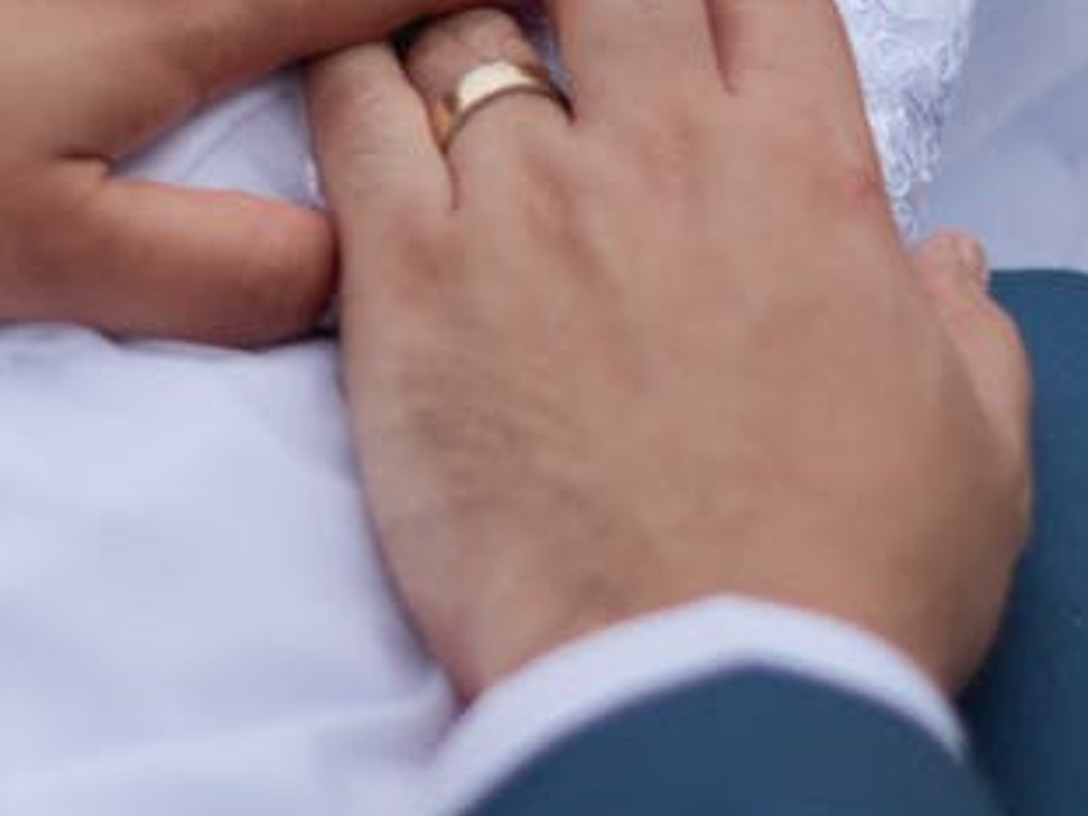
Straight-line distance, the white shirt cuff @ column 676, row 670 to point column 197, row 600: 94 mm.
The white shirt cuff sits 783 mm from the camera.
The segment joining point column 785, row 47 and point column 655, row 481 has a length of 124 mm.
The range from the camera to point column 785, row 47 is 904 mm.
